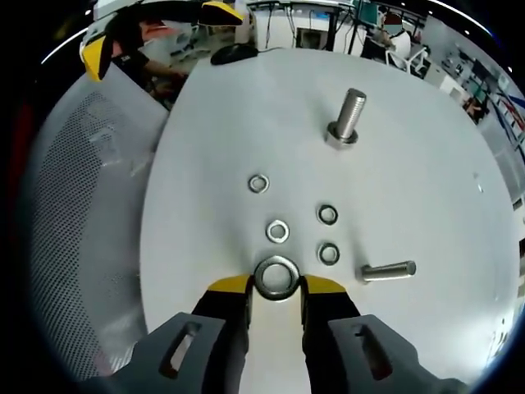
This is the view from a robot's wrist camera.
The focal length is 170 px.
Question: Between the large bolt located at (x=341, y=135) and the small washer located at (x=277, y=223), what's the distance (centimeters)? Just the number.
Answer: 10.8

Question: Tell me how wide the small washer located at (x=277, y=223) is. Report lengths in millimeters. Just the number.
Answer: 18

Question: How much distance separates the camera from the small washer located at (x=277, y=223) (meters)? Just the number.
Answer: 0.140

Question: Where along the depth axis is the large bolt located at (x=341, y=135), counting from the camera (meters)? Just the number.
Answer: 0.157

